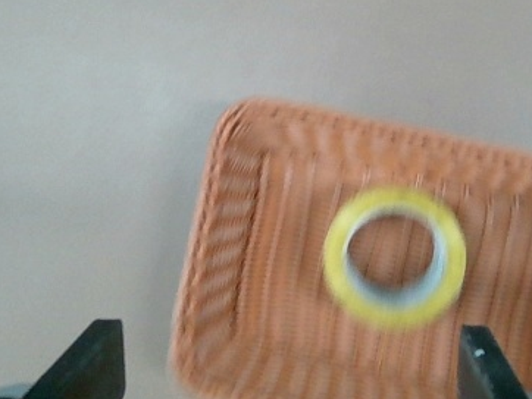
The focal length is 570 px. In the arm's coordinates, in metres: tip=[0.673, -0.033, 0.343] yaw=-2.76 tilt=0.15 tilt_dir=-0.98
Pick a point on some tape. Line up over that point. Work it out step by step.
Tape: at (406, 307)
Going straight down, the gripper lands at: (328, 238)
Gap right in the image ≈ 0.063 m
Gap up in the image ≈ -0.056 m
Image right, in the arm's axes = (cos(yaw), sin(yaw)) = (cos(-2.76), sin(-2.76)) = (-0.928, -0.372)
Image up, in the arm's axes = (-sin(yaw), cos(yaw)) = (0.372, -0.928)
Move = gap right * image right + gap up * image up = 0.063 * (-0.928, -0.372) + (-0.056) * (0.372, -0.928) = (-0.079, 0.029) m
Target = tip + move = (0.673, -0.033) + (-0.079, 0.029) = (0.594, -0.004) m
Length of the move = sqrt((-0.079)^2 + 0.029^2) = 0.084 m
Lined up to begin with (within 0.02 m)? 0.084 >= 0.02, so no
